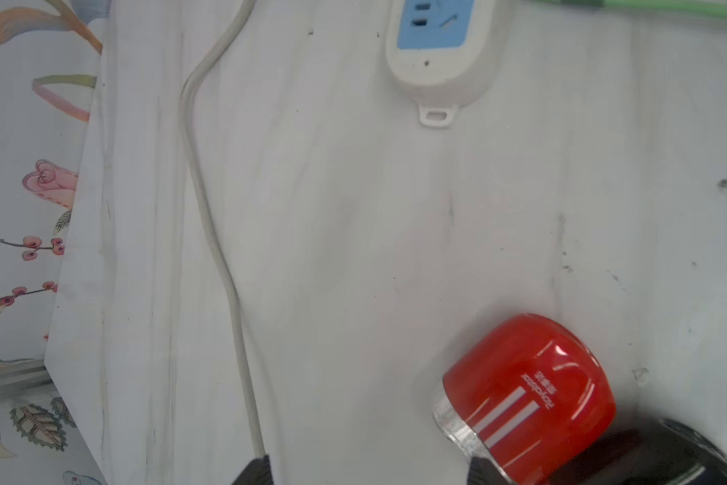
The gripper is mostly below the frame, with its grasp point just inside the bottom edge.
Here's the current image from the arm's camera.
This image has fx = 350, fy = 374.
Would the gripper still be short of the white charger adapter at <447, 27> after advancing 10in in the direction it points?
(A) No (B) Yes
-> A
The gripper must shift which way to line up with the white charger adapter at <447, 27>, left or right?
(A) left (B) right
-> B
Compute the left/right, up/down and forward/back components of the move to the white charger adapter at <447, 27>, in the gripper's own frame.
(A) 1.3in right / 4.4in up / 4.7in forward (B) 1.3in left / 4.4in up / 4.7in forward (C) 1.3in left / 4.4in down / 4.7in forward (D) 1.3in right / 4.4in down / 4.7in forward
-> A
